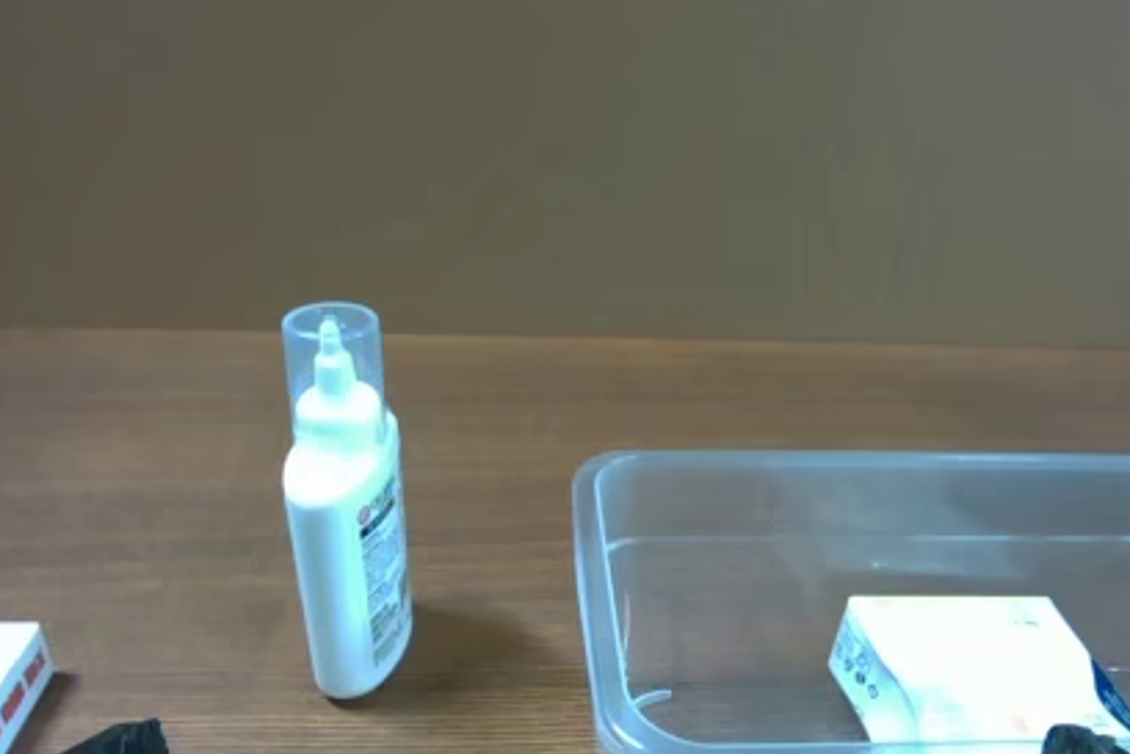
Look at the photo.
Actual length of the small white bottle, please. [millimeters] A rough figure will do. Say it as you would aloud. One hundred thirty-nine millimetres
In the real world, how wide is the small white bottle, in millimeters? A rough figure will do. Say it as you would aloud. Thirty-seven millimetres
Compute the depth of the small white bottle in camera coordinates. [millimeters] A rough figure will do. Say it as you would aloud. Two hundred eighty-six millimetres
